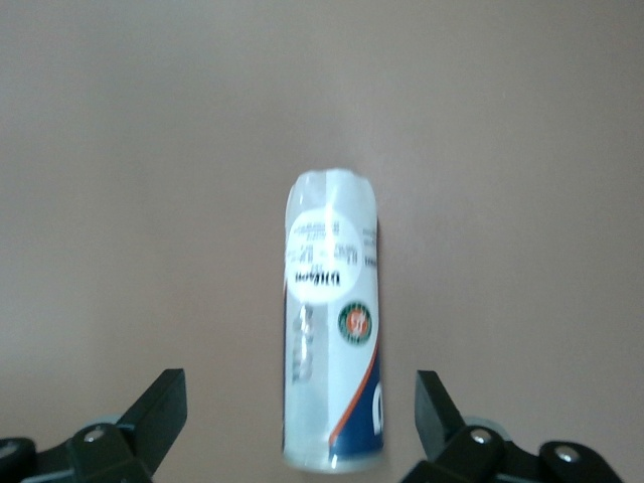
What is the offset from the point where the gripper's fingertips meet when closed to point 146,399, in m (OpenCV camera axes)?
(-0.048, -0.012, -0.039)

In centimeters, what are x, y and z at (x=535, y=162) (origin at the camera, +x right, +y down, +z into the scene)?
(18.3, -7.3, 33.7)

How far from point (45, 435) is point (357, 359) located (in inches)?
13.03

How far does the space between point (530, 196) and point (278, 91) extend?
265mm

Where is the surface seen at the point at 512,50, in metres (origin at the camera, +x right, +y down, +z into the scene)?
(0.176, -0.183, 0.363)

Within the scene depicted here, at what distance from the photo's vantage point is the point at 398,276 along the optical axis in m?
0.342

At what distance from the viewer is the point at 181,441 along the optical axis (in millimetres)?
350

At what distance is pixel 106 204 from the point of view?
420 millimetres

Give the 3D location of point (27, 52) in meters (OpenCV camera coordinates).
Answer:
(-0.380, -0.246, 0.495)

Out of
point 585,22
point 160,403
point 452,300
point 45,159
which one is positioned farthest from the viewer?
point 45,159

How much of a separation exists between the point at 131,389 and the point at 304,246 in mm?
232

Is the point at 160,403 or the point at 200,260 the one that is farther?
the point at 200,260

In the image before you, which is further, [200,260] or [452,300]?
[200,260]

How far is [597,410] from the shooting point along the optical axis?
291 millimetres

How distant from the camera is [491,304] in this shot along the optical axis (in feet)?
1.054

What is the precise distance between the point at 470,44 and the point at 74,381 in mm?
509

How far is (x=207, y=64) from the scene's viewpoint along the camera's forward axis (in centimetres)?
43.2

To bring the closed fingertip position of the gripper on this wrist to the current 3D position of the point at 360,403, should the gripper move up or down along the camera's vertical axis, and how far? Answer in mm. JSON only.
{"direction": "down", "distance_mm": 46}

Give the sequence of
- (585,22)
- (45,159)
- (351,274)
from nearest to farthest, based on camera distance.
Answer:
(351,274), (585,22), (45,159)

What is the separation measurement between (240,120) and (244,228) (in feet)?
0.389

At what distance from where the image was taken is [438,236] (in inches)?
13.46

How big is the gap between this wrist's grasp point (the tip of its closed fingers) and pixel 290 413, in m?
0.125

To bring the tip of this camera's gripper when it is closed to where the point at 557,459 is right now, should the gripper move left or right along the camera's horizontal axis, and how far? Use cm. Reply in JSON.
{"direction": "right", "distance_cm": 6.7}

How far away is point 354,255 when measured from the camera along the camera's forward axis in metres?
0.286

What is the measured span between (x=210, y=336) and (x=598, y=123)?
394 millimetres

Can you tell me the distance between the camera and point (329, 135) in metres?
0.383

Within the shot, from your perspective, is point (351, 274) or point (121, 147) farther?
point (121, 147)
